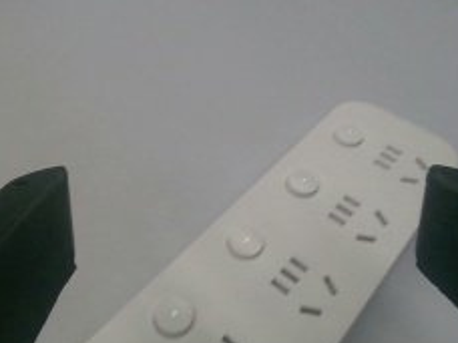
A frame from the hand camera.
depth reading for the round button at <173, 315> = 15.7 cm
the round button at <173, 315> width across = 1.4 cm
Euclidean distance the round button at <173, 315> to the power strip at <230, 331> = 2.1 cm
